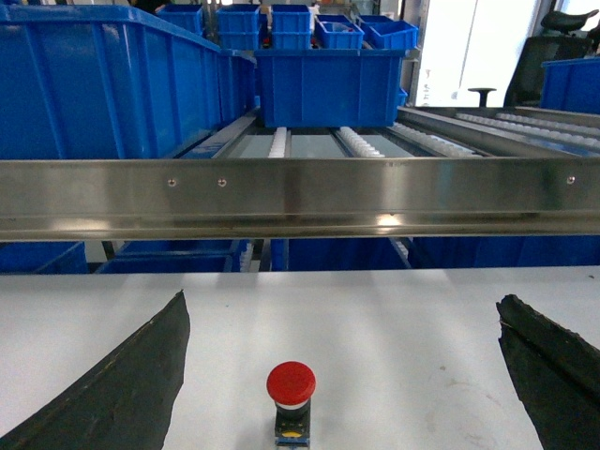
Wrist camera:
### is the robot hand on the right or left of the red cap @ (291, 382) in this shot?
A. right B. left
A

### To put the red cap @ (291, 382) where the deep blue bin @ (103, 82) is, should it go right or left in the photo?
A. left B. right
A

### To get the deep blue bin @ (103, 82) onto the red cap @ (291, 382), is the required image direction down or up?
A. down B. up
A

